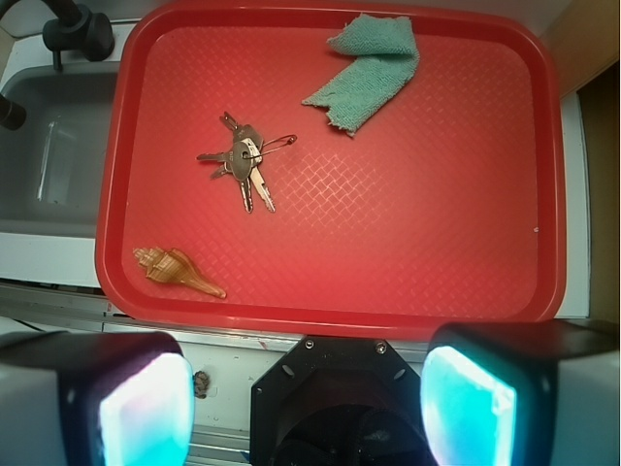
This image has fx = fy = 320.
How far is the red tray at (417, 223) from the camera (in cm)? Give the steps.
Actual span ≈ 41.4 cm
Edge pixels: (107, 156), (562, 181)
Span in the image = √((562 - 107)² + (181 - 156)²) = 456 px
Depth = focal length · actual span / span in the image = 320 · 41.4 / 456 = 29.1 cm
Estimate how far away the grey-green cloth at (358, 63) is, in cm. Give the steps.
Actual span ≈ 7.8 cm
Edge pixels: (331, 38), (393, 96)
Span in the image = √((393 - 331)² + (96 - 38)²) = 85 px
Depth = focal length · actual span / span in the image = 320 · 7.8 / 85 = 29.4 cm
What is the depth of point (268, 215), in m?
0.288
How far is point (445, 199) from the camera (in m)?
0.283
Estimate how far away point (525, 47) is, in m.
0.282
